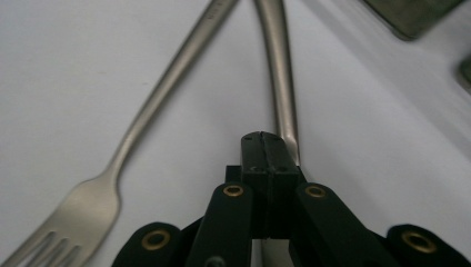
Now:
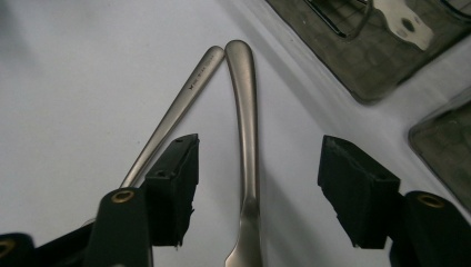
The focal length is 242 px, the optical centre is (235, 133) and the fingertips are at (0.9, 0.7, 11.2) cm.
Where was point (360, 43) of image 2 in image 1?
out of view
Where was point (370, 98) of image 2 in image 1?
[412, 32]
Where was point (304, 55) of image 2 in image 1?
out of view
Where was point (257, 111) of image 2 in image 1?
[290, 46]
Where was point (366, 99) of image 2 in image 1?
[407, 34]
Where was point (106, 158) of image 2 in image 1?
[100, 104]
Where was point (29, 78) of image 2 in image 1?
out of view
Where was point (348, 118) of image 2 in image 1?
[390, 54]
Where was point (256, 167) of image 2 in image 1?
[292, 105]
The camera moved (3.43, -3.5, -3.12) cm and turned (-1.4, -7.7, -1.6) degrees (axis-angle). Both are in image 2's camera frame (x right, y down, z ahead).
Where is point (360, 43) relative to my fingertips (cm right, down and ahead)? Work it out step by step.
In image 1: out of view, so can't triangulate
Estimated depth ≈ 14.2 cm
Right of the camera = (x - centre x) · depth / focal length = (360 - 235) · 14.2 / 242 = 7.3 cm
Down from the camera = (y - centre y) · depth / focal length = (43 - 133) · 14.2 / 242 = -5.3 cm
From the fingertips = (right, down, depth) - fingertips = (7.3, -5.3, 14.2) - (0.9, 0.7, 11.2) = (6.4, -6.0, 3.0) cm
Would closing now pinch that exact spot? no
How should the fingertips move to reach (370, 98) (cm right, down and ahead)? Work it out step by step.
In image 1: (412, 32)
Lens distortion: small
Corrected for the turn = (412, 32) rotated by (1.4, 7.7, 1.6) degrees = (474, 18)
Disparity in x = 474 - 370 = 104 px
Pixels from centre = 474 - 235 = 239 px
Depth = (focal length · move right - pixels from centre · move ahead) / disparity = (242 · 3.43 - 239 · (-3.12)) / 104 = (830.06 - (-745.68)) / 104 = 1575.74 / 104 = 15.2 cm
Right of the camera = (x - centre x) · depth / focal length = (370 - 235) · 15.2 / 242 = 8.5 cm
Down from the camera = (y - centre y) · depth / focal length = (98 - 133) · 15.2 / 242 = -2.2 cm
From the fingertips = (right, down, depth) - fingertips = (8.5, -2.2, 15.2) - (0.9, 0.7, 11.2) = (7.6, -2.9, 4.0) cm
Would closing now pinch that exact spot? no
